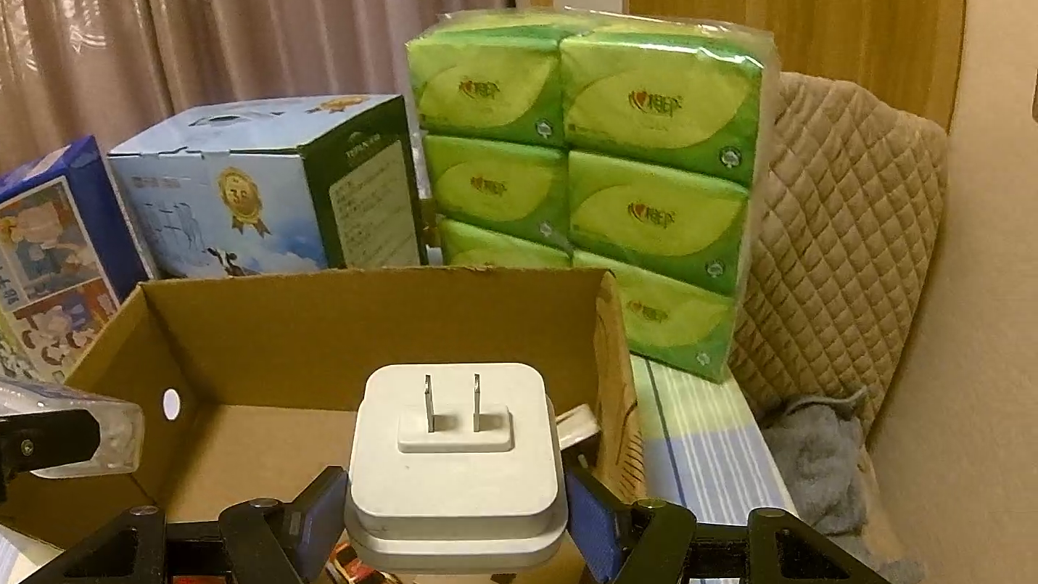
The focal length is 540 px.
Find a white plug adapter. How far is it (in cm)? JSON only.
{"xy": [455, 467], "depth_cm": 12.6}
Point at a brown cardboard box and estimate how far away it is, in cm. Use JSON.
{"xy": [266, 362], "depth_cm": 38.3}
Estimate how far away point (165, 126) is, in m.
0.435
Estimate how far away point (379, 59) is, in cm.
113.7
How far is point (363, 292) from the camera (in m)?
0.328
